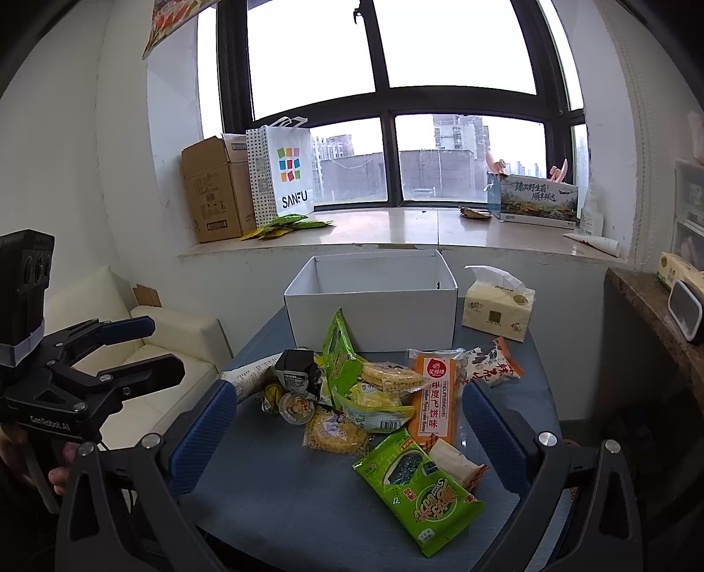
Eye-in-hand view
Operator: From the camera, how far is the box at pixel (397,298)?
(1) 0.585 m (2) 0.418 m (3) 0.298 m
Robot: 2
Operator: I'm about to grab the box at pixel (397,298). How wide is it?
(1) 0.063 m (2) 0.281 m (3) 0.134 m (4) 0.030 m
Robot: 2
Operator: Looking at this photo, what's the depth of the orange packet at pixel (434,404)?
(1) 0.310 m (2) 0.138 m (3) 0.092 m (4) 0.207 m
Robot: 1
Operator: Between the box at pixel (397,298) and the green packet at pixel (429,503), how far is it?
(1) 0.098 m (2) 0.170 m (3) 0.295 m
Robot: 3
